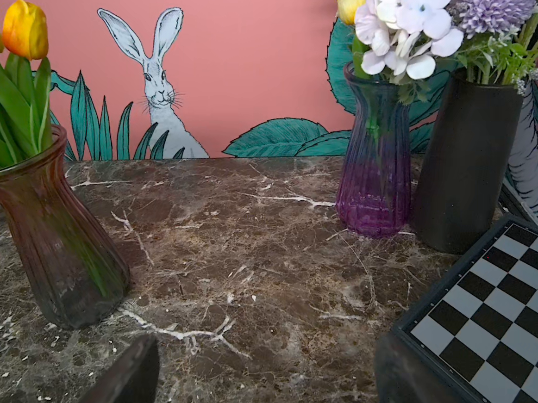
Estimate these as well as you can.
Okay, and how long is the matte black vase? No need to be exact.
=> About 208 millimetres.
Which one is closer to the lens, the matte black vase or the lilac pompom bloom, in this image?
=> Closer: the lilac pompom bloom
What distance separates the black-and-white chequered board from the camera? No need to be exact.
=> Somewhere near 300 millimetres.
